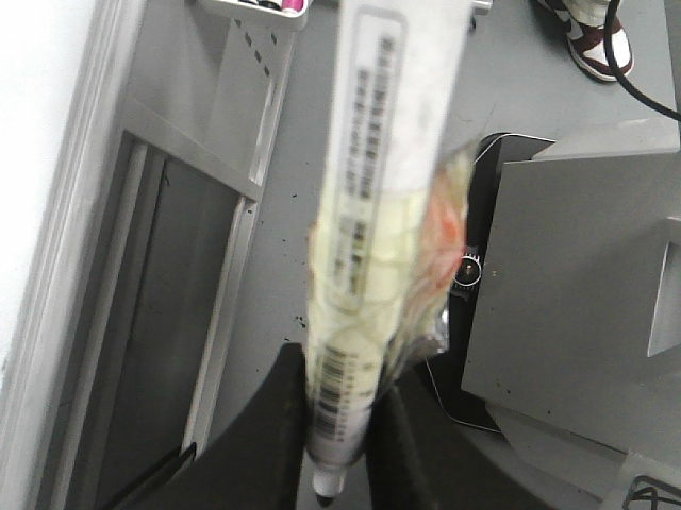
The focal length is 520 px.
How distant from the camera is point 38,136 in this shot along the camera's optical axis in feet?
0.70

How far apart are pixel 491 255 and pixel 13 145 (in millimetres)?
730

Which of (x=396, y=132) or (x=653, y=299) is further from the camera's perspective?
(x=653, y=299)

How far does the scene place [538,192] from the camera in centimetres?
71.3

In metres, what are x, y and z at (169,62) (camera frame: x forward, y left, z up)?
(0.359, 0.117, 0.117)

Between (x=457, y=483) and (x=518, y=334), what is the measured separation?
0.68 m

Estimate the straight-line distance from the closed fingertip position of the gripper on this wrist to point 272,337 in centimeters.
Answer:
95.0

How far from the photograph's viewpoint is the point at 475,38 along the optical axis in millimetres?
1061

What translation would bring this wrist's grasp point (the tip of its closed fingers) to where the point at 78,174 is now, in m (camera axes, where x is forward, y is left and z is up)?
(0.105, 0.110, 0.058)

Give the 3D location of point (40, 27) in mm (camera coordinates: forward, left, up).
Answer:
(207, 117, 81)

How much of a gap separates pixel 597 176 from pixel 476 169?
0.33 meters

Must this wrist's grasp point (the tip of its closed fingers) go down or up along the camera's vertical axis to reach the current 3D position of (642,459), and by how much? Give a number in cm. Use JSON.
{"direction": "down", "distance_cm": 16.2}

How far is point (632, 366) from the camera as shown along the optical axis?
0.49 metres

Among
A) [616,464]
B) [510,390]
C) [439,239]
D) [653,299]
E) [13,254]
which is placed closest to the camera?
[439,239]

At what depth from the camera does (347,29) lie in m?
0.06

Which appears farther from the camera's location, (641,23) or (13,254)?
(641,23)

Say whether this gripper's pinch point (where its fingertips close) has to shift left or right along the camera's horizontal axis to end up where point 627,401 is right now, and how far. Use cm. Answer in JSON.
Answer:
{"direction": "right", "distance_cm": 26.8}

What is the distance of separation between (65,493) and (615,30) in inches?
43.00

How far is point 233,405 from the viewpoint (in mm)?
1036

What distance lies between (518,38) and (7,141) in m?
1.04

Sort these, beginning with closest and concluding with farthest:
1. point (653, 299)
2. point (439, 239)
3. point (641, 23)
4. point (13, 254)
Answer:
point (439, 239)
point (13, 254)
point (653, 299)
point (641, 23)

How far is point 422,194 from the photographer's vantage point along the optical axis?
7.2cm

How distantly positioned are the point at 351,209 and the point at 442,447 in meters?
0.04

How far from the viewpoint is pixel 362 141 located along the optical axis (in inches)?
2.58

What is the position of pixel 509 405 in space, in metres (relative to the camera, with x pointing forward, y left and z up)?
(0.697, -0.221, -0.227)

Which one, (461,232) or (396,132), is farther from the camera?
(461,232)

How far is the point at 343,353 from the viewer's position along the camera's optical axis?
3.42 inches
